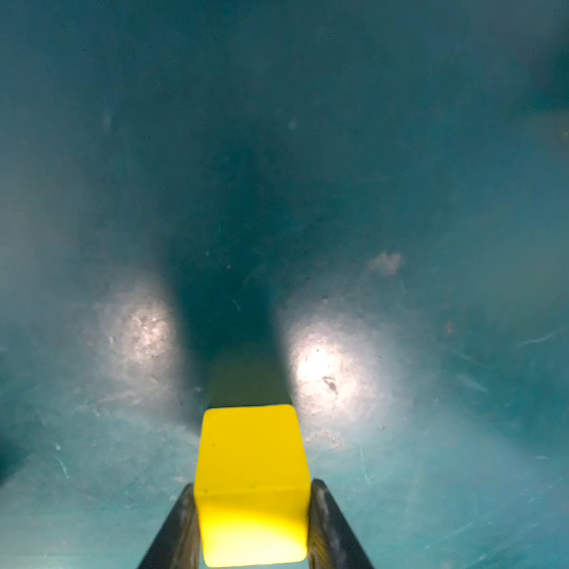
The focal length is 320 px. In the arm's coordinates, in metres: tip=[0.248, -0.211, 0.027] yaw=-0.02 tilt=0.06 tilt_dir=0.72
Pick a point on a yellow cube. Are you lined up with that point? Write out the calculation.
Yellow cube: pixel (253, 481)
Going straight down, the gripper lands at: (249, 501)
Offset right in the image ≈ 0.001 m
Offset up in the image ≈ 0.016 m
Image right, in the arm's axes = (cos(yaw), sin(yaw)) = (cos(-0.02), sin(-0.02)) = (1.000, -0.020)
Image up, in the arm's axes = (-sin(yaw), cos(yaw)) = (0.020, 1.000)
Move = offset right × image right + offset up × image up = 0.001 × (1.000, -0.020) + 0.016 × (0.020, 1.000) = (0.001, 0.016) m
New position = tip + move = (0.248, -0.211) + (0.001, 0.016) = (0.249, -0.195) m
Length of the move = √(0.001² + 0.016²) = 0.016 m
Lined up (within 0.02 m)? 0.016 < 0.02, so yes
